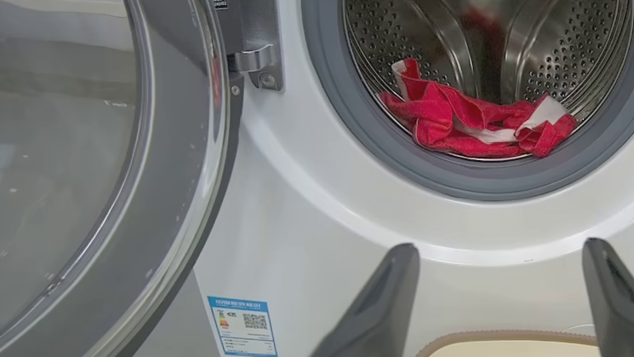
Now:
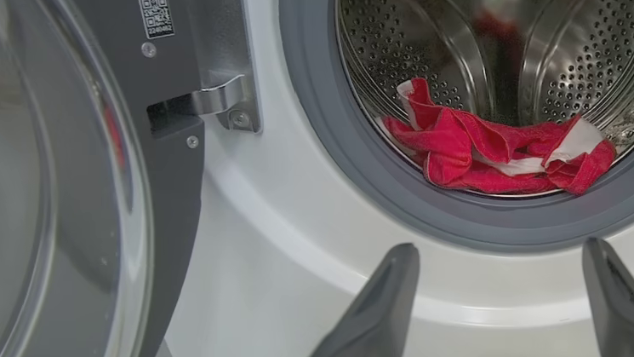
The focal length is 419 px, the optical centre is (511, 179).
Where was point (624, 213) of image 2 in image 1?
[576, 167]
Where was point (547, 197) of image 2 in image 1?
[517, 160]
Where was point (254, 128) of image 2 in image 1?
[279, 87]
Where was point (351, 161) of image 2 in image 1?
[353, 117]
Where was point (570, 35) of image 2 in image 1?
[547, 30]
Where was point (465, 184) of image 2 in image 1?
[448, 146]
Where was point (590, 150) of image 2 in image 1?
[553, 121]
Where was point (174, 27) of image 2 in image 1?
[228, 3]
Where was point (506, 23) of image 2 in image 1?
[490, 18]
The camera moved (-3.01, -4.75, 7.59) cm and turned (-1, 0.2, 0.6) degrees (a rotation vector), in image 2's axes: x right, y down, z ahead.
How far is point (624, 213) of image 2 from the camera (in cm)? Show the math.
Same point in image 1: (576, 167)
Lens distortion: small
With the camera's turn undone = (576, 167) rotated by (1, -0.2, -0.6) degrees = (574, 159)
Disparity in y = 159 − 213 = -54 px
Pixels from centre = 159 − 179 = -20 px
Depth = (focal length × move down − pixels from centre × move ahead) / disparity = (419 × (-4.75) − (-20) × 7.59) / (-54) = (-1990.25 − (-151.8)) / (-54) = -1838.45 / (-54) = 34.0 cm
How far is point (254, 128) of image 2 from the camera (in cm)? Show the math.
Same point in image 1: (279, 87)
Lens distortion: small
With the camera's turn undone = (279, 87) rotated by (1, -0.2, -0.6) degrees = (275, 82)
Disparity in y = 82 − 128 = -46 px
Pixels from centre = 82 − 179 = -97 px
Depth = (focal length × move down − pixels from centre × move ahead) / disparity = (419 × (-4.75) − (-97) × 7.59) / (-46) = (-1990.25 − (-736.23)) / (-46) = -1254.02 / (-46) = 27.3 cm
